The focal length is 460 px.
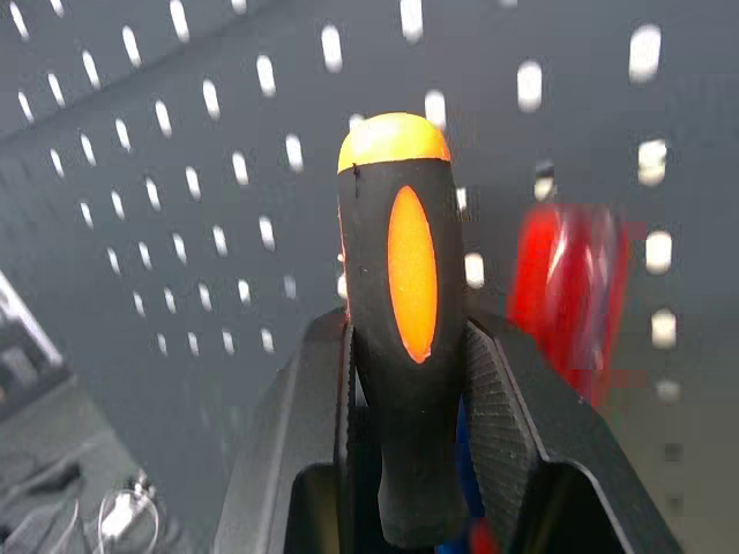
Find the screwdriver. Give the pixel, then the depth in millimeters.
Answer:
(397, 232), 78 millimeters

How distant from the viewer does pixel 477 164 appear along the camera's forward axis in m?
0.123

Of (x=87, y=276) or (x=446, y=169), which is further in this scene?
(x=87, y=276)

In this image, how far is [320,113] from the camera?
0.135 metres

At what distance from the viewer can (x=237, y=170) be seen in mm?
155

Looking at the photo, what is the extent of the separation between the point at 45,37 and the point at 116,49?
0.109 ft

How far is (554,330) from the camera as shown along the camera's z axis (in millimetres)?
104

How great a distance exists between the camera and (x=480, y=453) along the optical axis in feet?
0.251

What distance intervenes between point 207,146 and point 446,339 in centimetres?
11.7

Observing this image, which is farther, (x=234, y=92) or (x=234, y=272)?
(x=234, y=272)

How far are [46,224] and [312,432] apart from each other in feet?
0.687

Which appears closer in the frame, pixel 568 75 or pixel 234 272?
pixel 568 75

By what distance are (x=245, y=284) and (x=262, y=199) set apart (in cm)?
3.7

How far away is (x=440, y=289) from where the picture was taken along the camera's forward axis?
80 mm

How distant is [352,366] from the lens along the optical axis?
77 mm

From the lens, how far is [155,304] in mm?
199

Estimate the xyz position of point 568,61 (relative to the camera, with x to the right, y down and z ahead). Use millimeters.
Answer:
(46, -51, 104)

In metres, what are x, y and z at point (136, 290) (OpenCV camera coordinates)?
(-0.103, 0.005, 0.200)
